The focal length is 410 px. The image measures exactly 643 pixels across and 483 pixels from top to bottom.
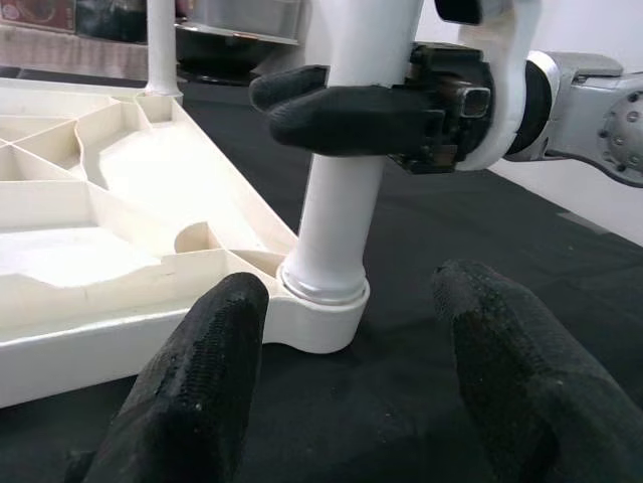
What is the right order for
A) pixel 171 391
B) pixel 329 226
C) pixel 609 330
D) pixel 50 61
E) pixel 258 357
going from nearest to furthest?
1. pixel 171 391
2. pixel 258 357
3. pixel 329 226
4. pixel 609 330
5. pixel 50 61

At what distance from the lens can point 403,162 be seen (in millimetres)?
194

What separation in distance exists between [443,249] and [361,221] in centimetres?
20.3

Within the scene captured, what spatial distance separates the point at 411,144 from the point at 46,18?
54.98 inches

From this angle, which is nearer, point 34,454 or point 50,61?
point 34,454

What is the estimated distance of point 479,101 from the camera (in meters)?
0.18

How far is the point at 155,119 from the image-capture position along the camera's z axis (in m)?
0.54

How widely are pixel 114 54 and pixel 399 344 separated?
1.36 metres

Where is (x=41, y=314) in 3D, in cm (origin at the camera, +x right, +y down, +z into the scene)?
(-12.8, 3.4, 18.0)

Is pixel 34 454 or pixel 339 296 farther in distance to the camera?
pixel 339 296

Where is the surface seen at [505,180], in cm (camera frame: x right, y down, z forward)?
(28.0, -9.2, 64.5)

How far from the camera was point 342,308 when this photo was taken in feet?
0.73

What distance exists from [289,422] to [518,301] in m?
0.15

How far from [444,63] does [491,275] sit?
0.434 feet

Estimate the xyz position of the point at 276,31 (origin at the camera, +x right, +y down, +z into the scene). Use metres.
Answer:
(-0.146, -0.579, 1.137)

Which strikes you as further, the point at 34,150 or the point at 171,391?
the point at 34,150

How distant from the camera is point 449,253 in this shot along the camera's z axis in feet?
1.26

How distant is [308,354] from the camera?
0.749 ft

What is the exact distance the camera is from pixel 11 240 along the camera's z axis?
0.859ft

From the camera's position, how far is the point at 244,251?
0.789ft

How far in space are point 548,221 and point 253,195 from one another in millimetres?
404

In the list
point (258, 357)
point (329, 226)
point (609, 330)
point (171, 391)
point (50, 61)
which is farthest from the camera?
point (50, 61)

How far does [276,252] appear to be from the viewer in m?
0.27
